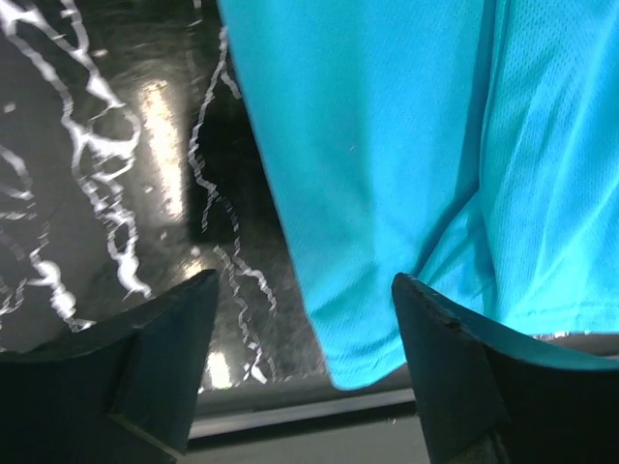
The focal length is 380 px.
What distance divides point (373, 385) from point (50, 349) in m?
0.186

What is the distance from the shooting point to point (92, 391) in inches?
2.57

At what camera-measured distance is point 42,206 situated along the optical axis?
0.151 m

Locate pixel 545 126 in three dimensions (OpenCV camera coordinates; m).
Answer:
(0.084, -0.039, 0.134)

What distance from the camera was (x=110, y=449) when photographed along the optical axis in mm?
76

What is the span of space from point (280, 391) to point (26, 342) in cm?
12.9

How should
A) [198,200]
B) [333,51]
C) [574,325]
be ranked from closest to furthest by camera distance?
[333,51], [198,200], [574,325]

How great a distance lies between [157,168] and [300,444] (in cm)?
17.7

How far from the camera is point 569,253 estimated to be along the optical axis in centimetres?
17.5

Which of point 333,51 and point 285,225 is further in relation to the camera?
point 285,225

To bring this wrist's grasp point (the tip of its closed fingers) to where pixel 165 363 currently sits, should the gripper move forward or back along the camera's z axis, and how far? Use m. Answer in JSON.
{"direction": "back", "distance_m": 0.052}

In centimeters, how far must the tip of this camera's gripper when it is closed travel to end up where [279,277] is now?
3.2

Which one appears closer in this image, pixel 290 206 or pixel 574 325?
pixel 290 206

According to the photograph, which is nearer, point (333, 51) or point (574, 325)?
point (333, 51)

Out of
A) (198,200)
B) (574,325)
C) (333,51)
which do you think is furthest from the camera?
(574,325)

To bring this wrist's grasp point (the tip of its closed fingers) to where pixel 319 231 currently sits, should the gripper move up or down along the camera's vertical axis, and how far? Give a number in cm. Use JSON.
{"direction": "up", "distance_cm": 2.1}

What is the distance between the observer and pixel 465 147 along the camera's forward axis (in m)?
0.157

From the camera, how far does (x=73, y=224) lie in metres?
0.156

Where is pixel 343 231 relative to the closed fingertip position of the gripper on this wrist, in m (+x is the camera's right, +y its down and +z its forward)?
(0.016, -0.021, 0.017)

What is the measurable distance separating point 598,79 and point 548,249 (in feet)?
0.213

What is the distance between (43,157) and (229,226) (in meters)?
0.076

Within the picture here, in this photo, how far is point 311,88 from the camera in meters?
0.142

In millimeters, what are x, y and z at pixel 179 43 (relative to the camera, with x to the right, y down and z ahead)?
(-47, -69, 135)

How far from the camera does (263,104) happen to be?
0.142 m

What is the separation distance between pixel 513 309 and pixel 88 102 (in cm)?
18.6

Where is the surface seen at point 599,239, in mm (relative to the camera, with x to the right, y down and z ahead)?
(135, 2, 175)

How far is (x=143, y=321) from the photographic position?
3.62 inches
